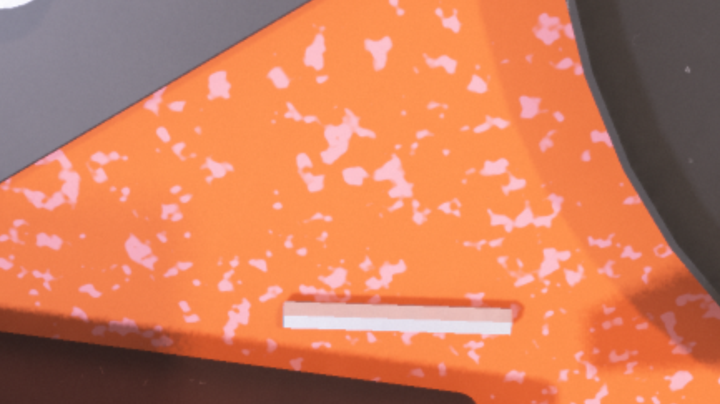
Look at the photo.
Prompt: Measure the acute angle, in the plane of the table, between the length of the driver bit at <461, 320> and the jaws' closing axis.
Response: 4 deg

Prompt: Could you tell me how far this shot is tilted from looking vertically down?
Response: 30 deg

